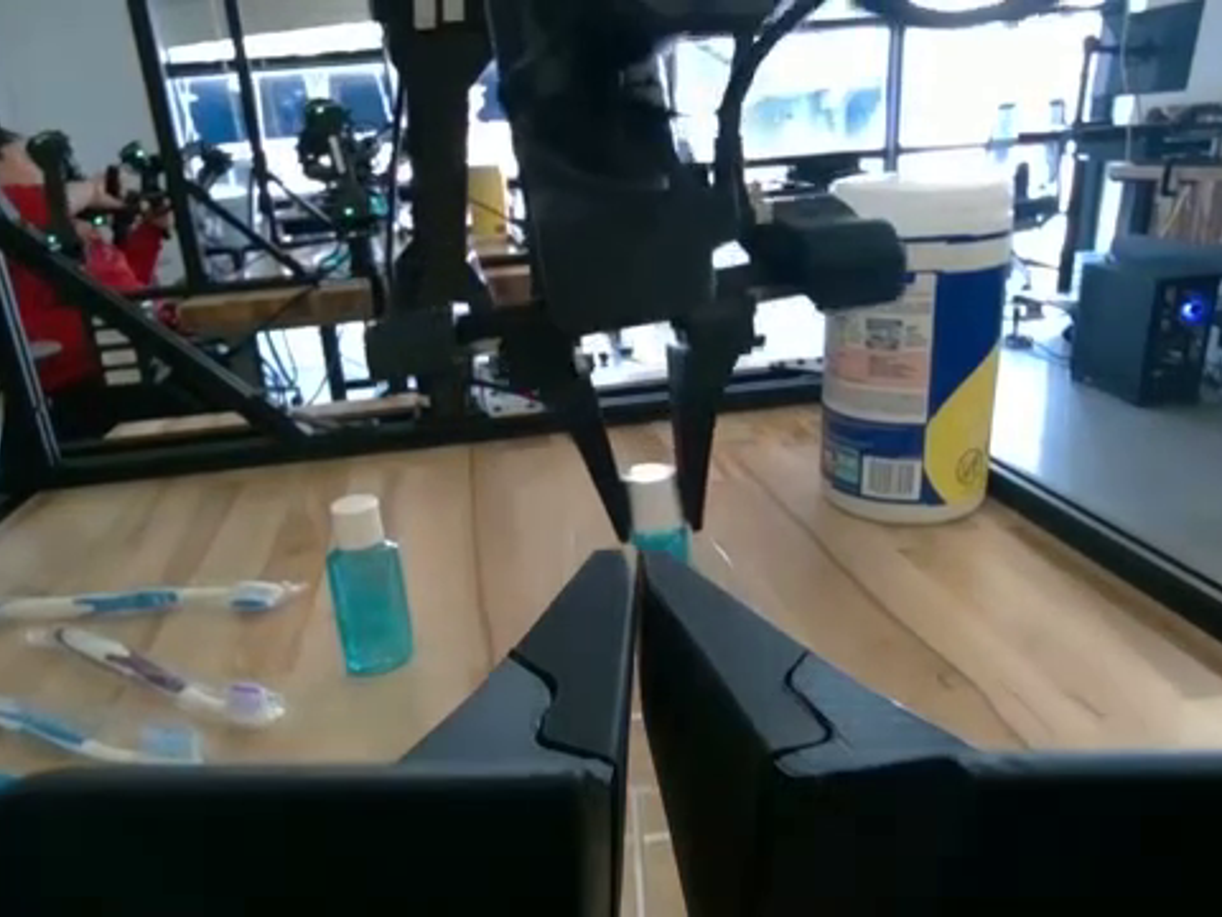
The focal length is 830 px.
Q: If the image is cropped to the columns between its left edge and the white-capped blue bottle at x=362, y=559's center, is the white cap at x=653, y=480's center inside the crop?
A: No
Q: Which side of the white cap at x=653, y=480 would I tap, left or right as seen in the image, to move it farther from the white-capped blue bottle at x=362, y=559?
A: Left
